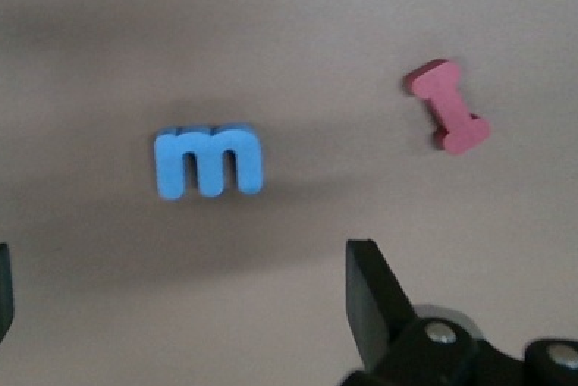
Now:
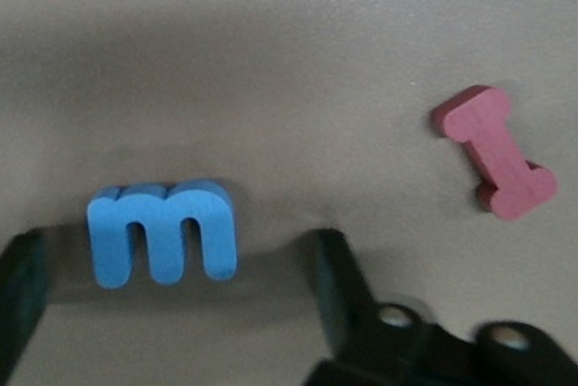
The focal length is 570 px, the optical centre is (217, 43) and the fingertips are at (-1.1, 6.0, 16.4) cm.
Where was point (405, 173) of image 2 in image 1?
[384, 121]
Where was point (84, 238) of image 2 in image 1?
[133, 161]
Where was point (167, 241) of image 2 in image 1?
[212, 166]
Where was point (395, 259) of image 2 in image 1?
[374, 182]
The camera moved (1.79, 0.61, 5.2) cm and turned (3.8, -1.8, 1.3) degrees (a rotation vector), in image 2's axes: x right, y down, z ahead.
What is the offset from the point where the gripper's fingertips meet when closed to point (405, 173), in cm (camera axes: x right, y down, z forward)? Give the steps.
Match in image 1: (384, 121)
Lens distortion: small
Corrected for the turn = (384, 121) rotated by (-3.8, 1.8, -1.3) degrees = (408, 157)
Shift in y = 157 - 173 = -16 px
Pixels from centre = 157 - 43 = 114 px
Depth = (focal length * move down - pixels from centre * move ahead) / shift = (570 * 0.61 - 114 * 5.2) / (-16) = (347.7 - 592.8) / (-16) = -245.1 / (-16) = 15.3 cm
Right of the camera = (x - centre x) * depth / focal length = (405 - 217) * 15.3 / 570 = 5.0 cm
Down from the camera = (y - centre y) * depth / focal length = (173 - 43) * 15.3 / 570 = 3.5 cm
From the fingertips = (right, down, depth) - fingertips = (5.0, 3.5, 15.3) - (-1.1, 6.0, 16.4) = (6.1, -2.5, -1.1) cm
Between the fingers? no
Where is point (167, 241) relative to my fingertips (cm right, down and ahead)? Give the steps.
Match in image 1: (212, 166)
Lens distortion: small
Corrected for the turn = (212, 166) rotated by (-3.8, 1.8, -1.3) degrees = (233, 206)
Shift in x = 233 - 167 = 66 px
Pixels from centre = 233 - 217 = 16 px
Depth = (focal length * move right - pixels from centre * move ahead) / shift = (570 * 1.79 - 16 * 5.2) / 66 = (1020.3 - 83.2) / 66 = 937.1 / 66 = 14.2 cm
Right of the camera = (x - centre x) * depth / focal length = (167 - 217) * 14.2 / 570 = -1.2 cm
Down from the camera = (y - centre y) * depth / focal length = (241 - 43) * 14.2 / 570 = 4.9 cm
From the fingertips = (right, down, depth) - fingertips = (-1.2, 4.9, 14.2) - (-1.1, 6.0, 16.4) = (-0.1, -1.1, -2.2) cm
Between the fingers? maybe
